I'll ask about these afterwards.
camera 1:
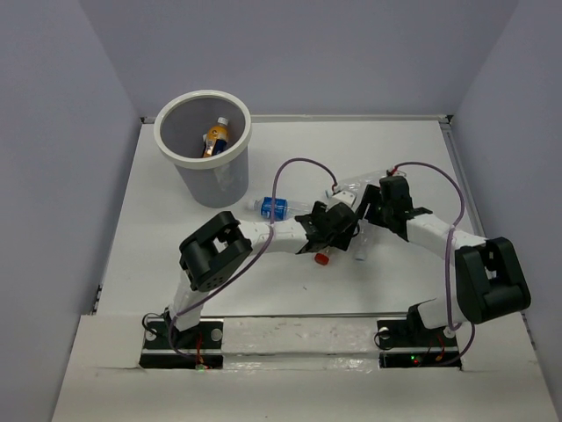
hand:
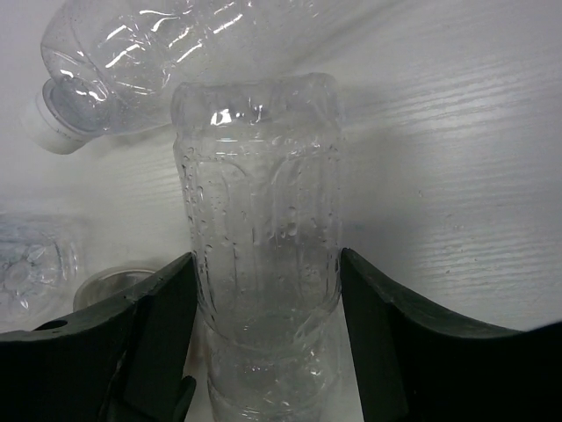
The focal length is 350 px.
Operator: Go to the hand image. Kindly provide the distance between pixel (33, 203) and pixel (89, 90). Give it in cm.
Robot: 12.3
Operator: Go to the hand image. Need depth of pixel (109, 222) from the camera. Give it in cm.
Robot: 21.9
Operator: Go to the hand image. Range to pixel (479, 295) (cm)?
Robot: 16.4
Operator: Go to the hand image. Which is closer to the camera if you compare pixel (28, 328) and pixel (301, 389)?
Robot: pixel (301, 389)
